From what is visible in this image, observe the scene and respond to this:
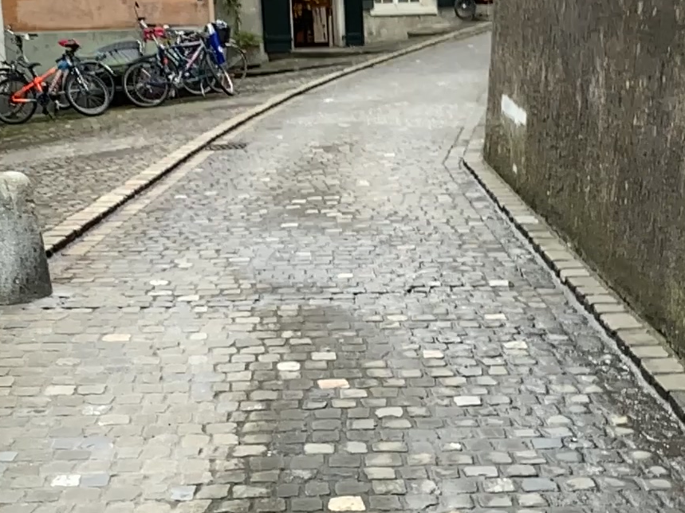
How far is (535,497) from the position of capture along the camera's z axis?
3.39 meters

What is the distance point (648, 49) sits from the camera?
4851 mm

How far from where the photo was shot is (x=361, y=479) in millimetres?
3518

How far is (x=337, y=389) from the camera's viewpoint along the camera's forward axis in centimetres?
422

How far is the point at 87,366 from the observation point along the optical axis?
4504 mm

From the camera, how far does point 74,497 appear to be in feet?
11.3

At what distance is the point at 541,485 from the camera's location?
3.46m

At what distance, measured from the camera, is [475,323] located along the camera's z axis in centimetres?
489
